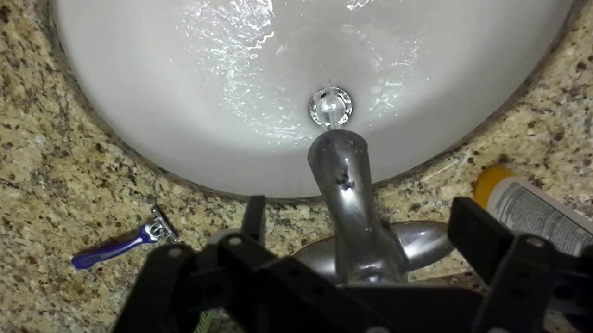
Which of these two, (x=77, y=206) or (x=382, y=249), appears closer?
(x=382, y=249)

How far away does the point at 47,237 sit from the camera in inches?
13.64

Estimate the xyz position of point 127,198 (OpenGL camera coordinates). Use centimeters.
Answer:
(-15.9, -2.8, -32.0)

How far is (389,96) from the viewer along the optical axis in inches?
11.07

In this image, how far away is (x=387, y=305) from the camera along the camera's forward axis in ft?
0.29

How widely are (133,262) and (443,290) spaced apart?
1.093ft

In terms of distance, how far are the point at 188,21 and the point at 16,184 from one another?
23.2 centimetres

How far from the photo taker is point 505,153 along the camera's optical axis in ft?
0.90

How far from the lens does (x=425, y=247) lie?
0.967 feet

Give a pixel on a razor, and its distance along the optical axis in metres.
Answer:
[115,247], 0.317 metres

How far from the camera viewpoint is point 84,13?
0.895 ft

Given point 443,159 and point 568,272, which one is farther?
point 443,159

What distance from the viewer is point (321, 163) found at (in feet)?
0.74

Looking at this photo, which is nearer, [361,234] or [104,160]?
[361,234]

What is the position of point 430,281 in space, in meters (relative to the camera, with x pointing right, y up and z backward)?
(0.126, -0.107, -0.321)

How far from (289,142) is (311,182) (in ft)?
0.14

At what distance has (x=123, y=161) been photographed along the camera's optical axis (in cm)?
30.7

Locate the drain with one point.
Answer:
(331, 107)

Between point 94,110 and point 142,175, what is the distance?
0.07 m
